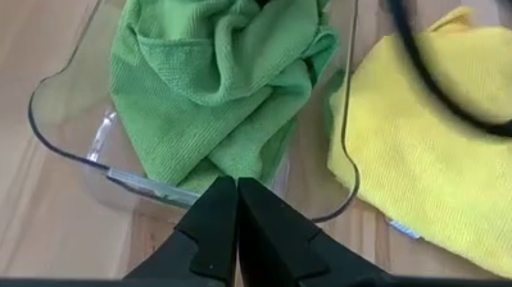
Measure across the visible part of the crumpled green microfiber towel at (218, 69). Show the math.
True span ≈ 14.6 cm
Edges: (111, 45), (312, 90)
Span in the image = sqrt((312 - 111)^2 + (90 - 45)^2) = 206 px
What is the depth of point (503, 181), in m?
0.26
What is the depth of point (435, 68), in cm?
30.6
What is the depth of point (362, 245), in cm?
29.6
